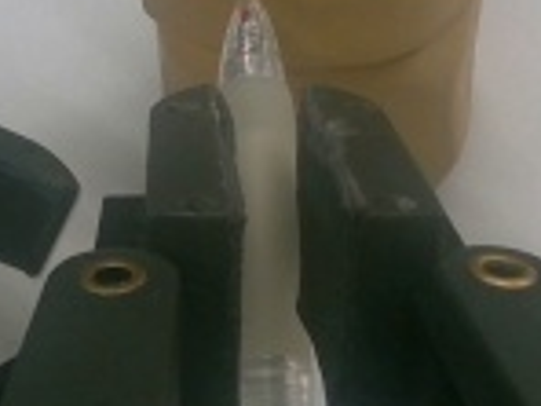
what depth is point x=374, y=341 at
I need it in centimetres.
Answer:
7.8 cm
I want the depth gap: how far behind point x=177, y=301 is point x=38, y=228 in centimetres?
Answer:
7.1 cm
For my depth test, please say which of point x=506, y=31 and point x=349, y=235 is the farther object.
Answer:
Point x=506, y=31
